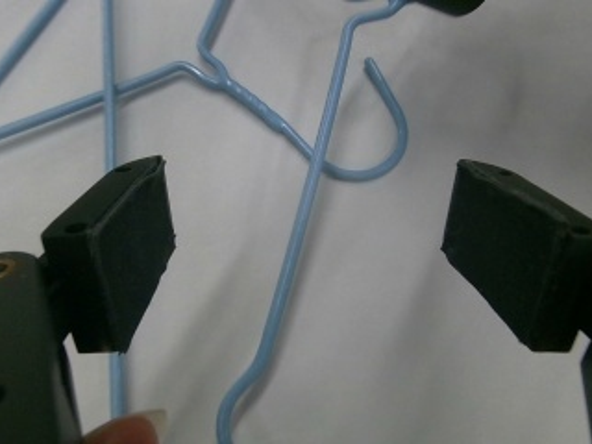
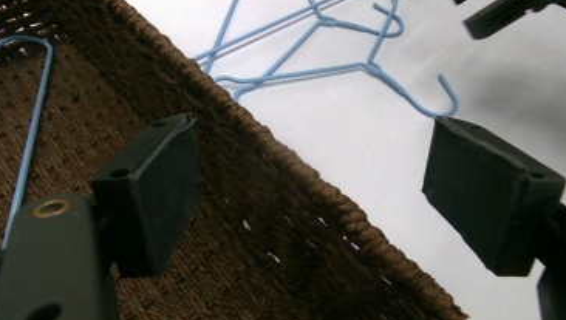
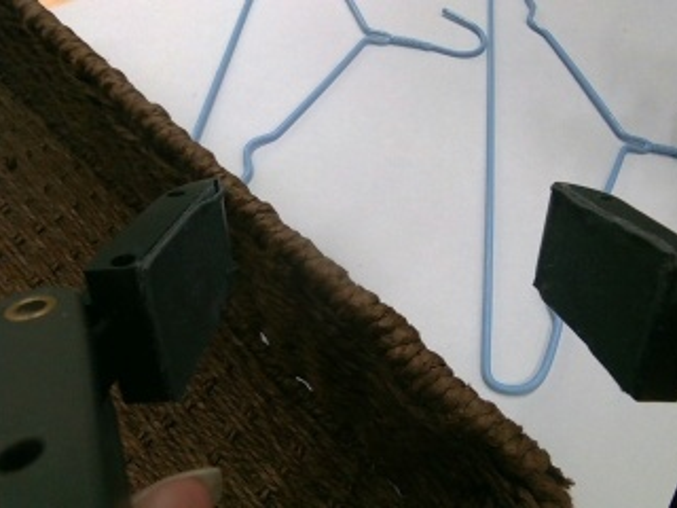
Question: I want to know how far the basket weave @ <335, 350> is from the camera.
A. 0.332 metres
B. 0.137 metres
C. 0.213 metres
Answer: B

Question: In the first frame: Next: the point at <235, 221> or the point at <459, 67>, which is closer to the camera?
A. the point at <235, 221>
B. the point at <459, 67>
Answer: A

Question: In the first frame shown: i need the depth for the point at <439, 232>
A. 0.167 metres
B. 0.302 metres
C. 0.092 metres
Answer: A

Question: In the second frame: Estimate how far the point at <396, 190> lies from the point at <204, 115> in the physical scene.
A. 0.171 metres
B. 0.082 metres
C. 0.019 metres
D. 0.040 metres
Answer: A

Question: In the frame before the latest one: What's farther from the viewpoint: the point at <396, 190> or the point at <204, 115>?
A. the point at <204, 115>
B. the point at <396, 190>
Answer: B

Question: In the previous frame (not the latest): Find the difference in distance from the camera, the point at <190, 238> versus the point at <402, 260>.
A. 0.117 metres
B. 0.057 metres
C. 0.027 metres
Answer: A

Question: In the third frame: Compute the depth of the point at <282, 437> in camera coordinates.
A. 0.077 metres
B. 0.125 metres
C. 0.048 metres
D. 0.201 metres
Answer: D

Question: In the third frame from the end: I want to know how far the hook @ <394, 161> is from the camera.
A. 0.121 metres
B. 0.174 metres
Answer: B

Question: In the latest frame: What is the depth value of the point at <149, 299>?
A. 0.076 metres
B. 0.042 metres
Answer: A

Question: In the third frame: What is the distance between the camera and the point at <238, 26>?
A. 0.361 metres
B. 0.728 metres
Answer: A

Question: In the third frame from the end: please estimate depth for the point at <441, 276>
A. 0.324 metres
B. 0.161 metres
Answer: B

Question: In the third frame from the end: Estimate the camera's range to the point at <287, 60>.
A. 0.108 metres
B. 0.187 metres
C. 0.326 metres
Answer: B

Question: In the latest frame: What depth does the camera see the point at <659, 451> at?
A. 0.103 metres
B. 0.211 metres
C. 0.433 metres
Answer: B

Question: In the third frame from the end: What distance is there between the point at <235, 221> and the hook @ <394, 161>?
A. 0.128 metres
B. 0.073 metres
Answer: B

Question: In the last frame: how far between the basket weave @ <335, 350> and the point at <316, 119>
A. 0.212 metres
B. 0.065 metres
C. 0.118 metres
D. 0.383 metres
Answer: A

